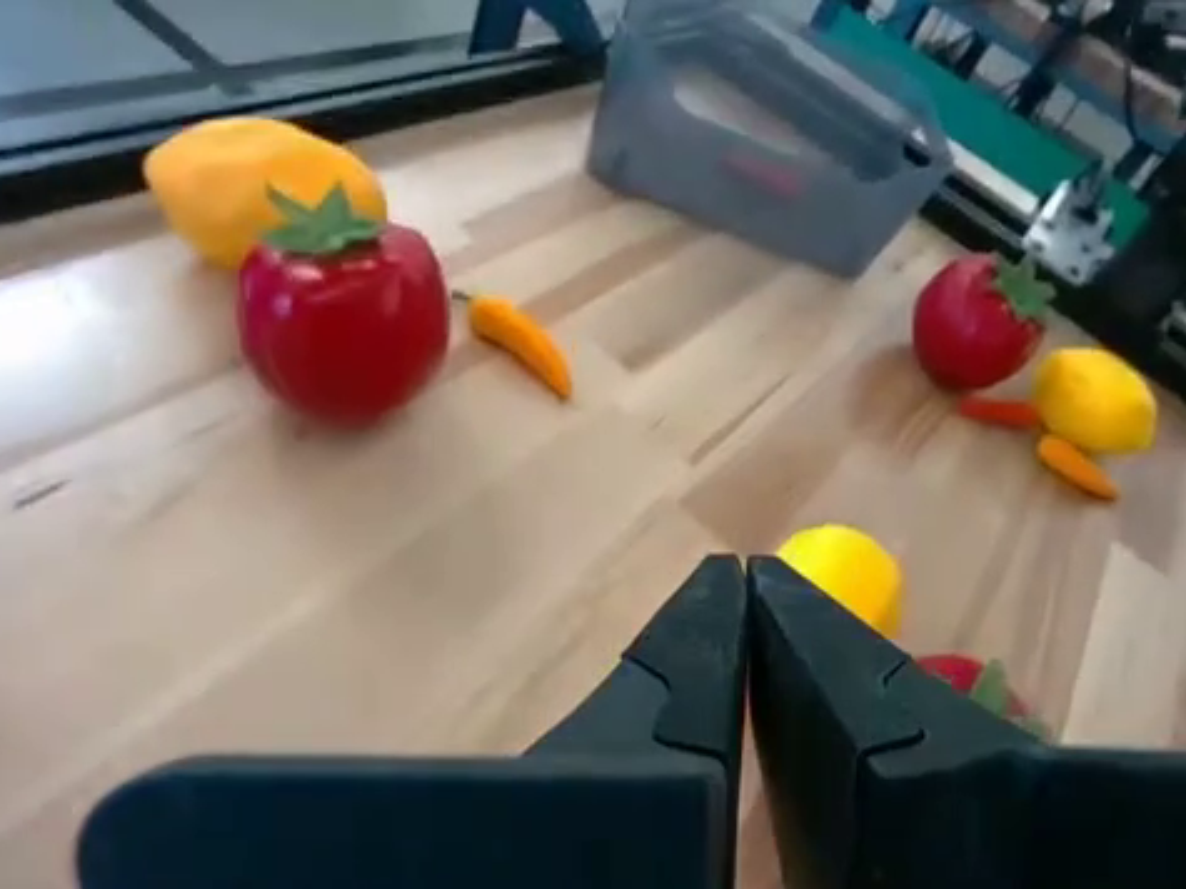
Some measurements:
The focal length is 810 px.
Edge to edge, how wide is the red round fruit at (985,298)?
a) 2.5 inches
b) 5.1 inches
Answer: a
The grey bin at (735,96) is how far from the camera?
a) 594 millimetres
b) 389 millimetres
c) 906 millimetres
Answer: a
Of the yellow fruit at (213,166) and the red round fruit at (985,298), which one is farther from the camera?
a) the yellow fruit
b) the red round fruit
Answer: b
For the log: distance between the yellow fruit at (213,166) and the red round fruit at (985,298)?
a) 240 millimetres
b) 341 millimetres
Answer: b
